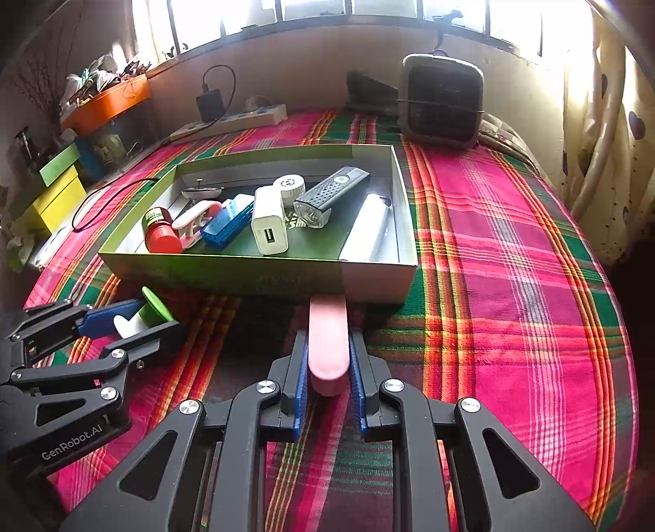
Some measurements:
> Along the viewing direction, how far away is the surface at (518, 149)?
282 millimeters
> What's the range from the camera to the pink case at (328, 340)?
106 millimeters
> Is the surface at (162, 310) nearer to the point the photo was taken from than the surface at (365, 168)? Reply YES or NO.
YES
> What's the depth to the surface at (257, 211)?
153 millimeters
